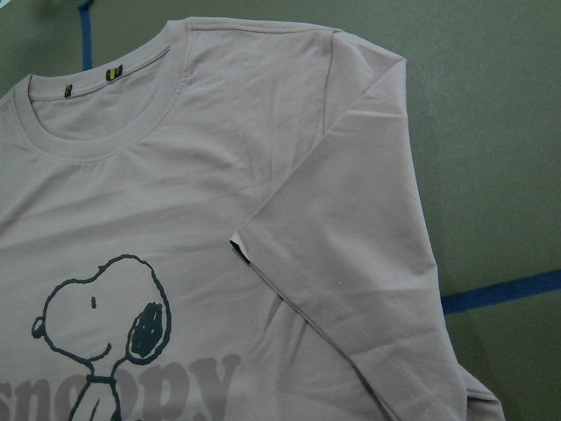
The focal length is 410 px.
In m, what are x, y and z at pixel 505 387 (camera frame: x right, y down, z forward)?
(0.115, 0.092, 0.208)

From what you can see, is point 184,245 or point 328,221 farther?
point 184,245

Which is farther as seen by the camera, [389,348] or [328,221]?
[328,221]

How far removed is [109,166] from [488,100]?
0.282 m

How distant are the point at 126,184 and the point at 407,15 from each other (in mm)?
243

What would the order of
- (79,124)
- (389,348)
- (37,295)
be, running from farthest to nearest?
(79,124) → (37,295) → (389,348)

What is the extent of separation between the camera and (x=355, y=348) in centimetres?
23.2

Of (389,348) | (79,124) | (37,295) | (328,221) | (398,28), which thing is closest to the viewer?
(389,348)

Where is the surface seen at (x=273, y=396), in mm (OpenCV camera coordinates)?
(-5, 112, 242)

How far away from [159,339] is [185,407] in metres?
0.047

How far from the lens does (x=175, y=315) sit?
0.277 metres

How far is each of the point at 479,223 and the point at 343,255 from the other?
0.080 m

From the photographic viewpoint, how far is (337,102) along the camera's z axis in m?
0.281

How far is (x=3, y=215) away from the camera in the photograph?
13.94 inches

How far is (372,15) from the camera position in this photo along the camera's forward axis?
292 mm

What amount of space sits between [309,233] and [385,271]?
0.053m

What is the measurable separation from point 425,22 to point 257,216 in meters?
0.176

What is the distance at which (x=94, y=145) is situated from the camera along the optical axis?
1.125ft

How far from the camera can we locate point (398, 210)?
24.5 centimetres

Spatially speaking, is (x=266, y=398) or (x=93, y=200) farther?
(x=93, y=200)

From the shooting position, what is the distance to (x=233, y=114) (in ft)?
1.003

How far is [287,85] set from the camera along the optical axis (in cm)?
29.8

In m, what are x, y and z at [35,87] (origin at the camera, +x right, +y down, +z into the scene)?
(-0.236, -0.117, 0.387)
